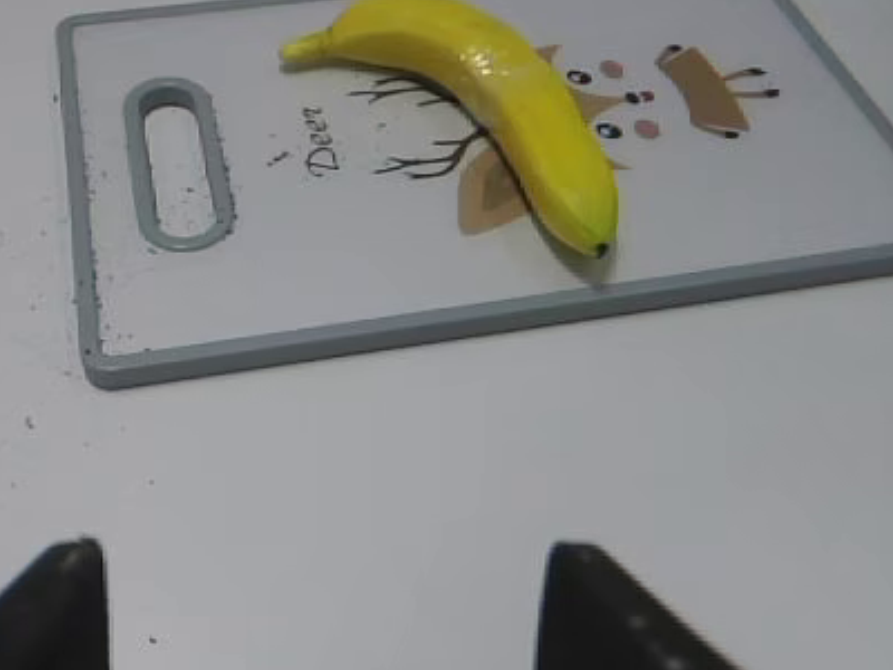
the banana located at [434, 36] left or right of hand: right
measured fingertip distance to the cutting board located at [269, 215] (centimeters): 35
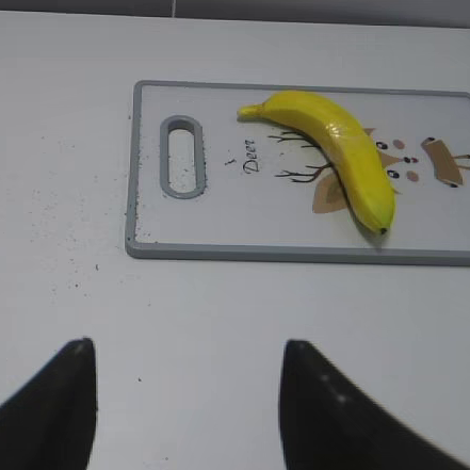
the banana located at [308, 112] left or right of hand: right
measured fingertip distance to the cutting board located at [225, 189] (centimeters): 35
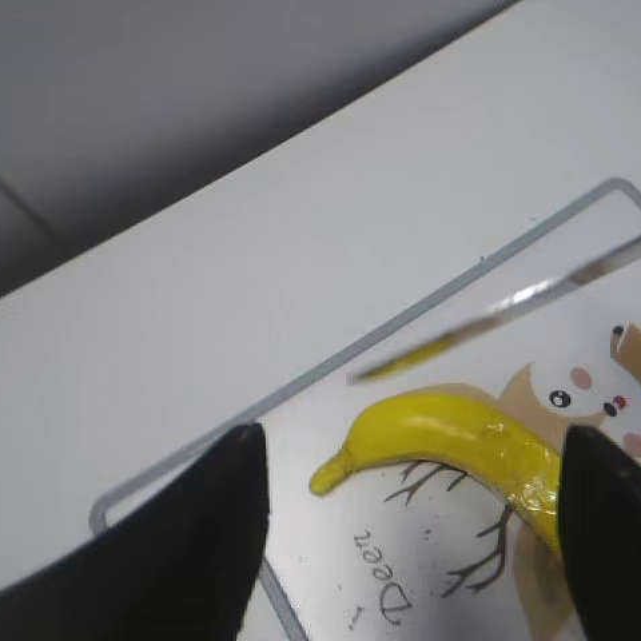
the banana located at [464, 433] left or right of hand: right
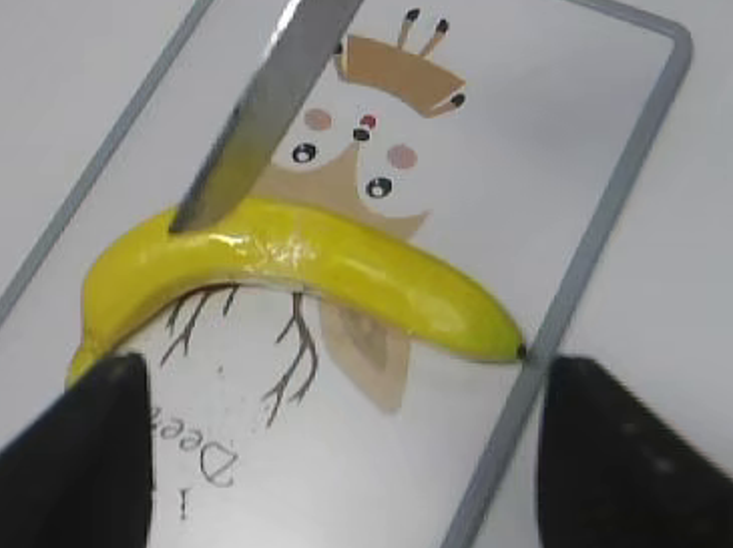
the banana located at [274, 243] left or right of hand: left
